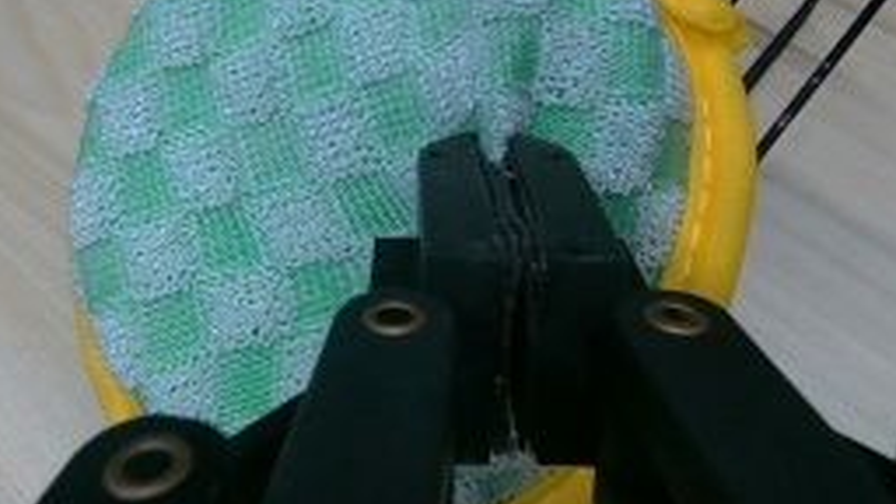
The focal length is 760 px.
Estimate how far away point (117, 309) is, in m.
0.132
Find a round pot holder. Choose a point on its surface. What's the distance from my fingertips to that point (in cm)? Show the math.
Where the fingertips would meet: at (482, 194), depth ≈ 11.2 cm
Round pot holder: at (432, 1), depth ≈ 12.6 cm
Forward = object depth − fingertip depth = 12.6 − 11.2 = 1.4 cm
Right of the fingertips ≈ -0.7 cm
Down from the fingertips ≈ -3.1 cm
Total distance = √(forward² + right² + down²) = √(1.4² + (-0.7)² + (-3.1)²) = 3.5 cm
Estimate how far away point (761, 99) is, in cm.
25.3
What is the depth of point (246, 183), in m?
0.129
